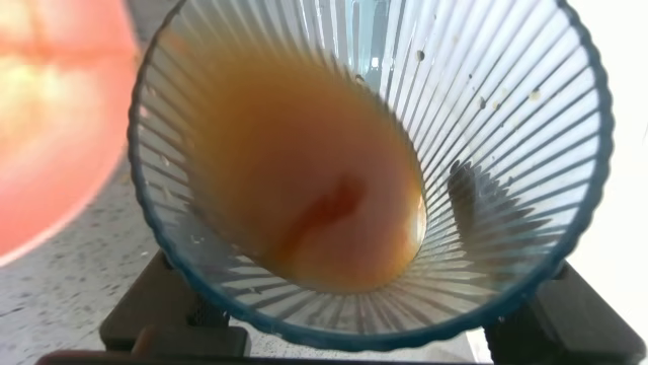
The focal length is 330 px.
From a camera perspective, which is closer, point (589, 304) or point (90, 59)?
point (589, 304)

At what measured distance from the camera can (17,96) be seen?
140 mm

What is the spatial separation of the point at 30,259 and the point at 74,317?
4.2 centimetres

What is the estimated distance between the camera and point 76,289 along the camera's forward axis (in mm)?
183

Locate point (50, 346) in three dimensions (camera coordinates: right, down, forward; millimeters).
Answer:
(-147, 87, 176)

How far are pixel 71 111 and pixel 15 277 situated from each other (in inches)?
3.69

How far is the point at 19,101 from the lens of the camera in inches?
5.52

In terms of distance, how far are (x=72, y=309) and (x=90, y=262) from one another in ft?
0.089

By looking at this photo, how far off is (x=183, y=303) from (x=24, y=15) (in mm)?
143

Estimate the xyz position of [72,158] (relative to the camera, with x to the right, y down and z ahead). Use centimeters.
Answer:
(-10.3, -1.1, 13.4)

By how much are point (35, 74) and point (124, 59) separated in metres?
0.048

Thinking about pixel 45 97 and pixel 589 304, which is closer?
pixel 589 304

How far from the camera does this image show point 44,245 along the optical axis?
0.170 m

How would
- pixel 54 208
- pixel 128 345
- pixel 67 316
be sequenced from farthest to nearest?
pixel 67 316, pixel 54 208, pixel 128 345

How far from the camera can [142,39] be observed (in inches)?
7.63

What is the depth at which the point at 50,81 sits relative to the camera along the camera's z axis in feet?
0.460

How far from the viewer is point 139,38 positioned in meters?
0.192

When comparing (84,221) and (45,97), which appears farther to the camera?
(84,221)

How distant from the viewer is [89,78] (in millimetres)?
134

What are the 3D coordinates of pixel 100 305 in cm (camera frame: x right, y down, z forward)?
(-13.1, 7.1, 19.3)

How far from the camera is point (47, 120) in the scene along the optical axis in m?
0.141

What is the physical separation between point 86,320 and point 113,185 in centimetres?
8.0

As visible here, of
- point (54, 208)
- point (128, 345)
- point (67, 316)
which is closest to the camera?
point (128, 345)
